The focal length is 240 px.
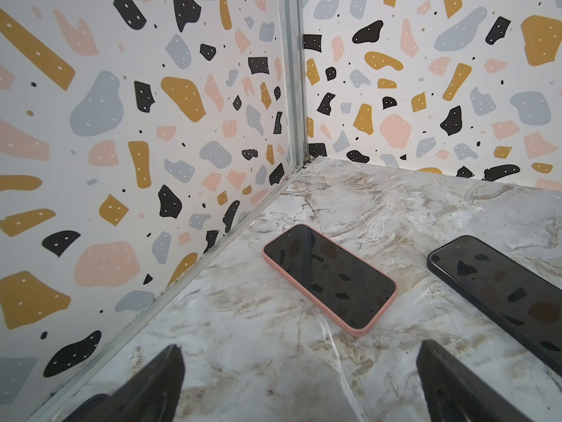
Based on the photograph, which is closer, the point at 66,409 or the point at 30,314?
the point at 66,409

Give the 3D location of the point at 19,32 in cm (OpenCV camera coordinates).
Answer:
(-19.8, -12.7, 20.7)

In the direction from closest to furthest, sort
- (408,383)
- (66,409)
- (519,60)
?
(408,383)
(66,409)
(519,60)

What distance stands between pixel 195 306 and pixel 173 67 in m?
0.263

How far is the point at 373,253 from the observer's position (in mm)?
284

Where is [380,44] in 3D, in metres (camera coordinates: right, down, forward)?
(0.169, -0.261, 0.405)

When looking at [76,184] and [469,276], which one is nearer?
[469,276]

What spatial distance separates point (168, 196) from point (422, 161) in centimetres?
44.3

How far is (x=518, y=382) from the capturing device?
0.527 ft

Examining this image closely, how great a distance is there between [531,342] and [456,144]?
33.2 cm

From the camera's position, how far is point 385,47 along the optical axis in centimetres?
40.3

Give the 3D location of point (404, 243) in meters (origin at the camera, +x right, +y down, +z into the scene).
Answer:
(0.156, 0.039, 0.289)

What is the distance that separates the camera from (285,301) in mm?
246

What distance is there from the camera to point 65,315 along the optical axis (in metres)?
0.253

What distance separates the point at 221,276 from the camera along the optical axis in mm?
286

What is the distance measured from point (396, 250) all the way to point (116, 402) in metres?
0.286

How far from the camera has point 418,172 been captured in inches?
16.84

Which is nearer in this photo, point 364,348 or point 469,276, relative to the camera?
point 364,348

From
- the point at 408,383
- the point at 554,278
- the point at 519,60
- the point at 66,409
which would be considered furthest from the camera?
the point at 519,60

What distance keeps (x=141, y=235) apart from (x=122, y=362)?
0.434 ft

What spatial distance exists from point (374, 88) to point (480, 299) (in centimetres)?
36.8

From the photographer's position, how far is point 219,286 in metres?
0.274

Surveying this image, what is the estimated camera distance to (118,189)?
10.94 inches
